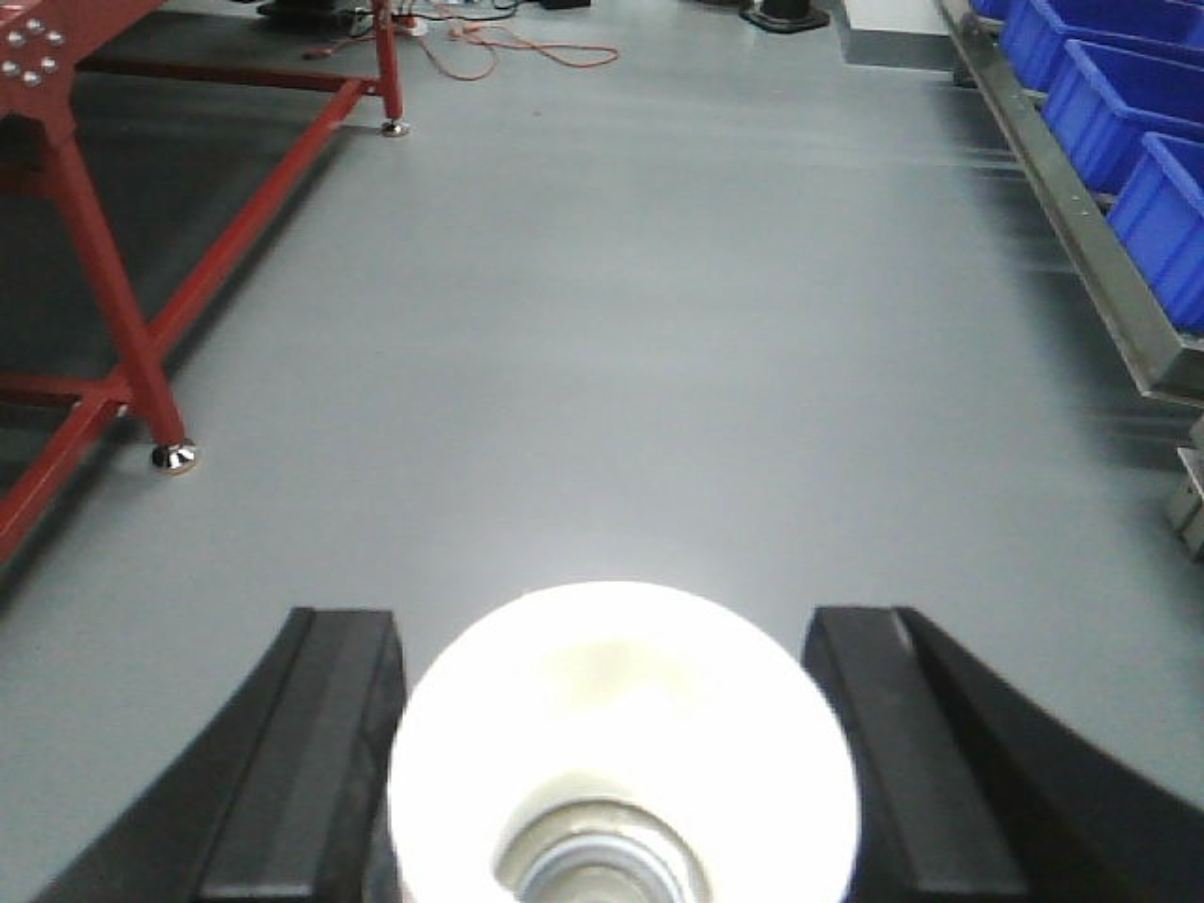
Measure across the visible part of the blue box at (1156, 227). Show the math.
Real size ≈ 28.9 cm
Endpoints: (1156, 134), (1156, 296)
Size in the image = 296 - 134 = 162 px
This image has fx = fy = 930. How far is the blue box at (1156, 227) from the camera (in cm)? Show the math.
Distance = focal length × real size / size in the image = 930 × 28.9 / 162 = 165.9 cm
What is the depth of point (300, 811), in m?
0.091
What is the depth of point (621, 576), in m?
1.529
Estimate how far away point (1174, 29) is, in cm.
229.6
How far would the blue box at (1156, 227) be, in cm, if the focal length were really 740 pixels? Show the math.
Distance = focal length × real size / size in the image = 740 × 28.9 / 162 = 132.0 cm
